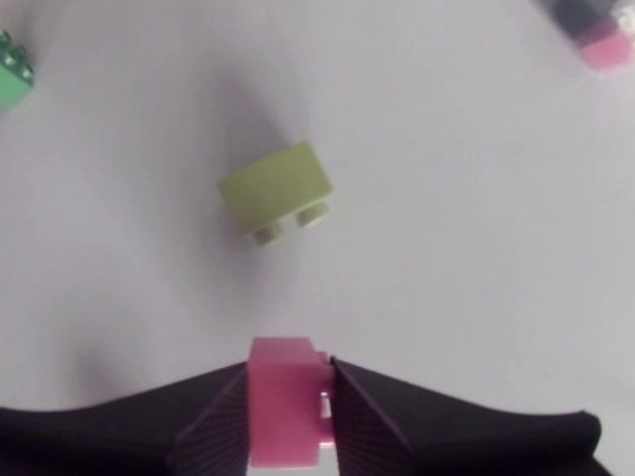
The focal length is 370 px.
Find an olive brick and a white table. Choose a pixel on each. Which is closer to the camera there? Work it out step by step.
Olive brick: at (277, 192), depth ≈ 10.9 cm
White table: at (526, 241), depth ≈ 14.6 cm
Comparison: 10.9 < 14.6
Answer: olive brick
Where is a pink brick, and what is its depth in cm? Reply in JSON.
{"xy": [283, 424], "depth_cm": 9.4}
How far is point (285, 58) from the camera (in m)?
0.139
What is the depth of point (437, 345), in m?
0.145
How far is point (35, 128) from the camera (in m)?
0.134
